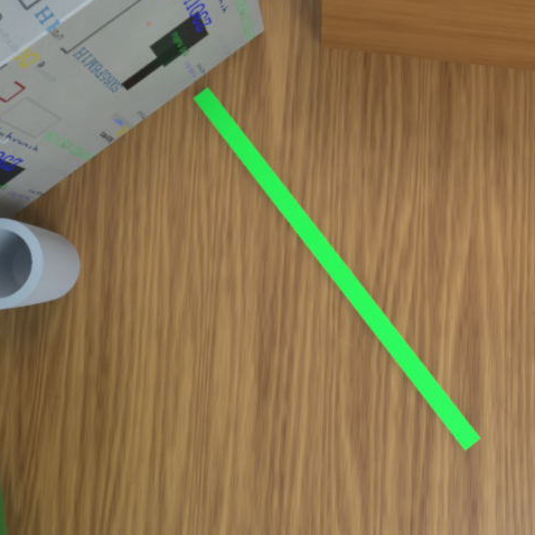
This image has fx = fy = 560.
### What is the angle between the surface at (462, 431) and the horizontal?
0 deg

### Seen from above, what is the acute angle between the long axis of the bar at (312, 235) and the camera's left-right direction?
53 deg

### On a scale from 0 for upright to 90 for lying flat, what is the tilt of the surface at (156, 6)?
0 deg

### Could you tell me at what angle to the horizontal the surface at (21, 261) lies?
0 deg

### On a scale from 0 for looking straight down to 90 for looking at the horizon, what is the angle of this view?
6 deg

